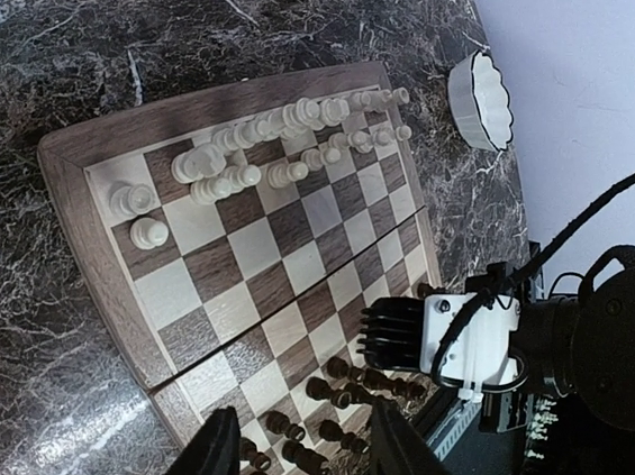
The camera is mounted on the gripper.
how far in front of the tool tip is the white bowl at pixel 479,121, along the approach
37.1 centimeters

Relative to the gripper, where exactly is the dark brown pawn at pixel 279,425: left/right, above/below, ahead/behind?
1.4 centimeters to the left, 13.0 centimeters down, 9.2 centimeters forward

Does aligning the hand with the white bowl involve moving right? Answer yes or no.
yes

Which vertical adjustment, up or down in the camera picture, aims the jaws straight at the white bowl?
up

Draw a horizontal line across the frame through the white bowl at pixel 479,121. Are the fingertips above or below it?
below

